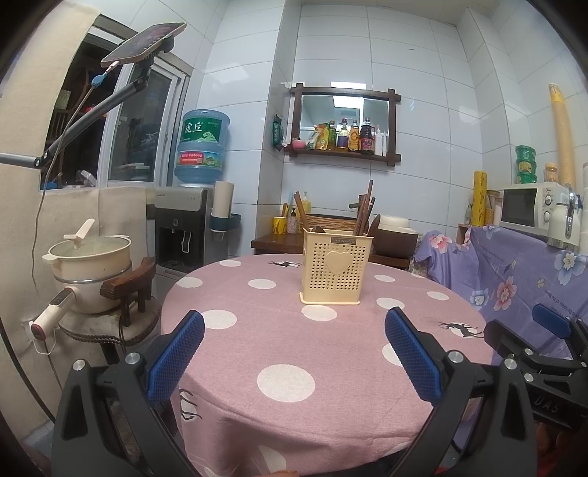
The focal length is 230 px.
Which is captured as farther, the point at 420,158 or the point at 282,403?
the point at 420,158

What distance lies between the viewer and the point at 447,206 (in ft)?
4.191

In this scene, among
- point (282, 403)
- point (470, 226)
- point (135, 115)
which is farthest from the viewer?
point (470, 226)

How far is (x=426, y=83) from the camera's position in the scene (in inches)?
44.02

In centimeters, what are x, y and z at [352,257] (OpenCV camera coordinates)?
(11.9, 2.3, 45.2)

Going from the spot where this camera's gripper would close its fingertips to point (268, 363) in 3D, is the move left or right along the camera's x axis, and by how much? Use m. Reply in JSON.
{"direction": "left", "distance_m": 0.035}

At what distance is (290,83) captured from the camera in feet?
4.401

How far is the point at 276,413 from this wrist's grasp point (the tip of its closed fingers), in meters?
0.155

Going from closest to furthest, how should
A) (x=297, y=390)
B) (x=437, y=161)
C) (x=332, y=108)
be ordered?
(x=297, y=390), (x=437, y=161), (x=332, y=108)

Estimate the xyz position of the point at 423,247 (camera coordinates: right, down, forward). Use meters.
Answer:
(0.619, 0.008, 0.954)

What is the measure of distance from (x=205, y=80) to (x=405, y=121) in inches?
53.96

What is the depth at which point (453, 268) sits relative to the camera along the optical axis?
863mm

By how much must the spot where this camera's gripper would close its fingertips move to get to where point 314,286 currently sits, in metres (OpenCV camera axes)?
(0.041, 0.049, 0.333)

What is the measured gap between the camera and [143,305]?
512 millimetres

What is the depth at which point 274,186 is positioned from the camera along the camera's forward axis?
54.35 inches

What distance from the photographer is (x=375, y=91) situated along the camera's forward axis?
1206mm

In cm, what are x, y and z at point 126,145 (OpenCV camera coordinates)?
(-83.8, -50.3, 80.7)

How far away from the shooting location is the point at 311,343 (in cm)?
32.9

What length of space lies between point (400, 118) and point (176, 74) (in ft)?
4.821

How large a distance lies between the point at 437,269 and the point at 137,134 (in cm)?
163.4

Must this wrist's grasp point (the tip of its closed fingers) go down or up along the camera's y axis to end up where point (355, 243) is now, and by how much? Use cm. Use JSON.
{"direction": "up", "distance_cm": 4.1}

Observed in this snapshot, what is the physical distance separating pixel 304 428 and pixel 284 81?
1.676 metres

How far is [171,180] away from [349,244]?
1.126 metres

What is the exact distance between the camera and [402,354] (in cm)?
8.5

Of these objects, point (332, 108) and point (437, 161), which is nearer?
point (437, 161)

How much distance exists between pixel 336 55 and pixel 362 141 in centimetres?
80.2

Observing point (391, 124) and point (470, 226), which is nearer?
point (470, 226)
